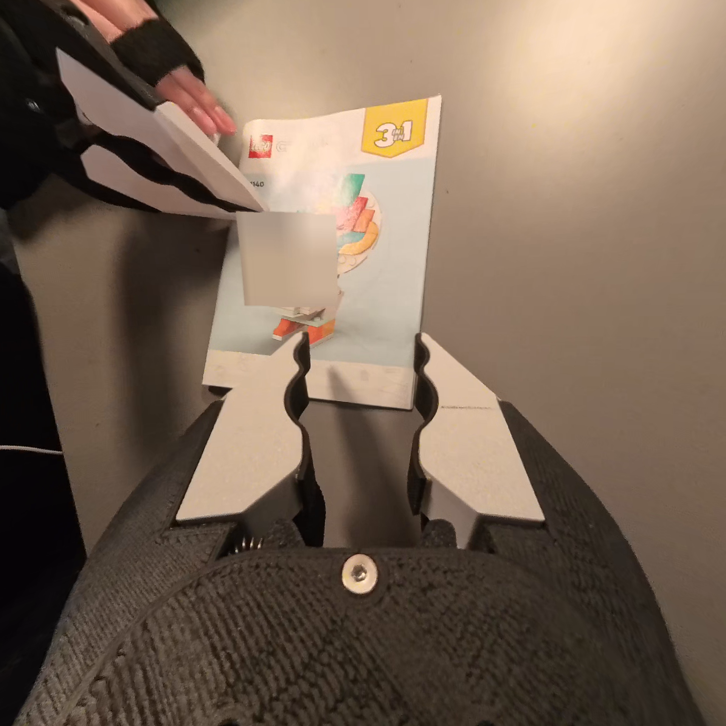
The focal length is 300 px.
distance camera the Lego instruction booklet seen at (385, 275)
I need it in cm. Roughly is fine. Return JSON.
=> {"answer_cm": 17}
distance camera the black fingerless glove seen at (157, 52)
I need it in cm. Roughly is fine. Return JSON.
=> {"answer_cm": 15}
distance camera the grey table seen at (550, 275)
I need it in cm. Roughly is fine. Return JSON.
=> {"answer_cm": 14}
distance camera the surface at (118, 71)
I need it in cm. Roughly is fine. Return JSON.
=> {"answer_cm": 14}
